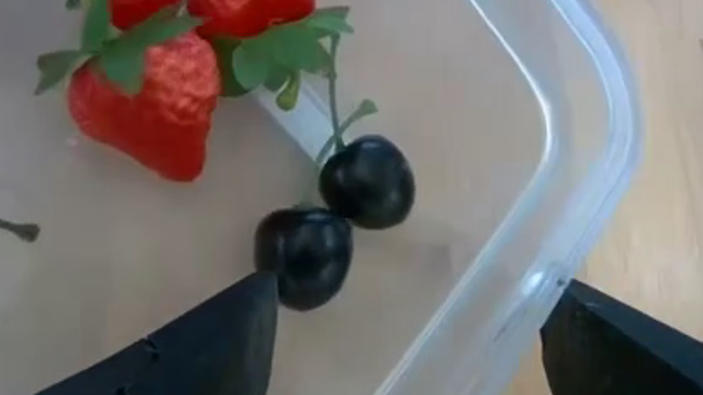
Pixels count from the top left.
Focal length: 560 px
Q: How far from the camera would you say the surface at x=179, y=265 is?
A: 15.3 centimetres
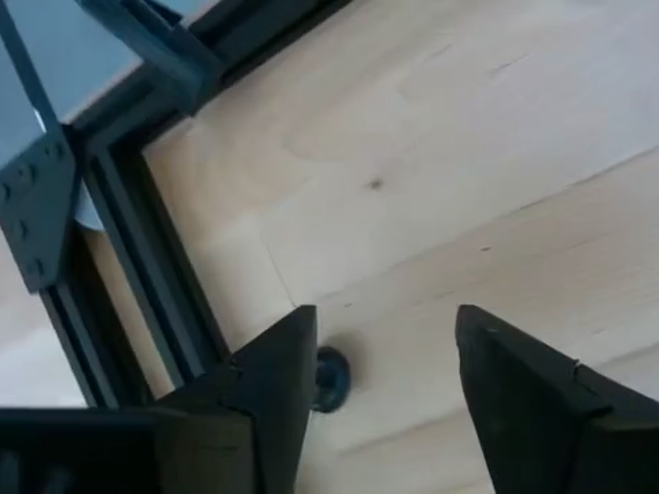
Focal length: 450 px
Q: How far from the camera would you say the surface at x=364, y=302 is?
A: 17.2 centimetres
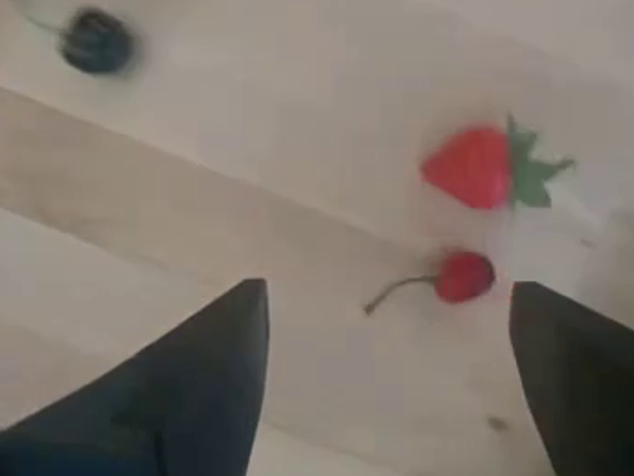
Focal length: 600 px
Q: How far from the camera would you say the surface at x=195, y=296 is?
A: 26.1 centimetres
